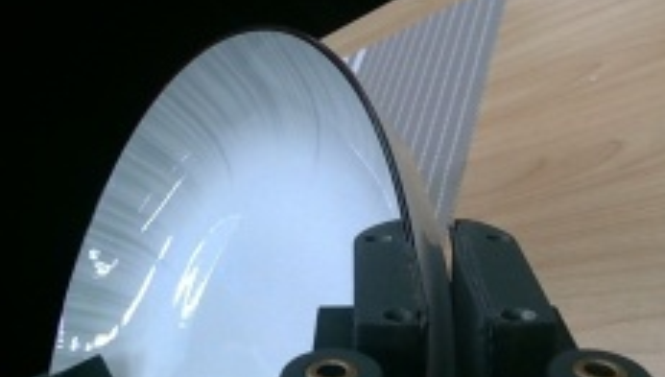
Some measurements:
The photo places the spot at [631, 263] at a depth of 256 millimeters.
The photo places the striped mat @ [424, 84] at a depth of 464 millimeters.
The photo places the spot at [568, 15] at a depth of 388 millimeters.
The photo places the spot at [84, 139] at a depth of 1256 millimeters.
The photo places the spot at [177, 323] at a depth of 203 millimeters.
